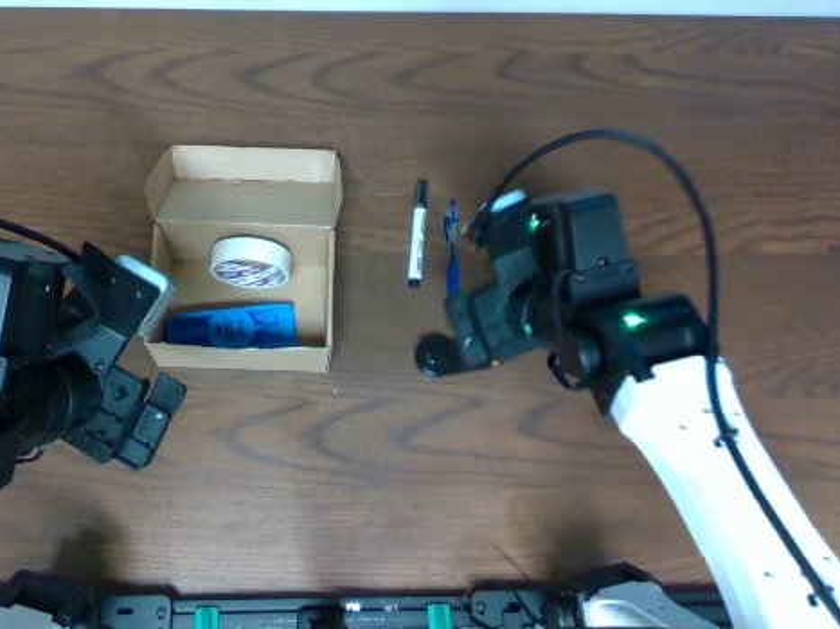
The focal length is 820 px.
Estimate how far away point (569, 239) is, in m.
0.58
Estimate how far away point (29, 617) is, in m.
0.66
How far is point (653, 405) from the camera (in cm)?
50.0
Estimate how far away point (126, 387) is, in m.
0.54
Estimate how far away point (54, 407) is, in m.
0.49
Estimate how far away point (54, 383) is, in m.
0.50
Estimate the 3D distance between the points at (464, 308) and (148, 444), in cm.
30.7
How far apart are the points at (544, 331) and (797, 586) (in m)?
0.26
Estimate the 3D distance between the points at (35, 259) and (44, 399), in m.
0.09
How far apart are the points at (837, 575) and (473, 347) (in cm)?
34.2
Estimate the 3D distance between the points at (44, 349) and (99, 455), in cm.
11.6
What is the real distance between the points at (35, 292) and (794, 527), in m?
0.43
